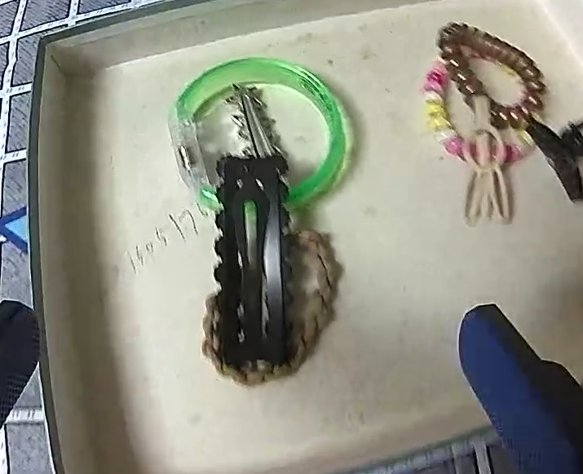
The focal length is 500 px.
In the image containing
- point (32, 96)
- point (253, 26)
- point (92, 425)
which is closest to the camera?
point (92, 425)

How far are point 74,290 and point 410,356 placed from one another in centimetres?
13.7

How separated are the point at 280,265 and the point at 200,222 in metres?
0.044

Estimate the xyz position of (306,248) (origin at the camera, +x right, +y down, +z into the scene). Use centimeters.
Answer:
(0.6, 0.5, 19.9)

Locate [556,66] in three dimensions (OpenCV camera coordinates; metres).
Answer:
(0.148, -0.087, 0.237)

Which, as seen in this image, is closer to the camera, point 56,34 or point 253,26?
point 56,34

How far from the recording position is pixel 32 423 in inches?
7.21

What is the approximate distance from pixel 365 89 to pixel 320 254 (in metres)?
0.086

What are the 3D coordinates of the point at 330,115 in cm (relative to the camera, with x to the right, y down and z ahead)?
(1.8, -5.3, 21.6)

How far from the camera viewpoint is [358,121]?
0.224 meters

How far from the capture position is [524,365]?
0.286ft

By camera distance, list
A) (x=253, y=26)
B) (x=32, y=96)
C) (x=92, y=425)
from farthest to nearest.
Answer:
(x=253, y=26) → (x=32, y=96) → (x=92, y=425)

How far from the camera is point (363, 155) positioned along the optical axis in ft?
0.717

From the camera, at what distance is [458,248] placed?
204 mm

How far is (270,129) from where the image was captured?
223 mm

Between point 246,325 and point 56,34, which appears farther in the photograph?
point 56,34

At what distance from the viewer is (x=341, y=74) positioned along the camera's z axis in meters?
0.233

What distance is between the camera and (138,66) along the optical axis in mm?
238

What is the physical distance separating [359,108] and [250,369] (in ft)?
0.412

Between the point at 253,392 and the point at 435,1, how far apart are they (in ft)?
0.724

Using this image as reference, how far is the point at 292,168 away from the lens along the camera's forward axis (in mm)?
216

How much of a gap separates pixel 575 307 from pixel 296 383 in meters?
0.124
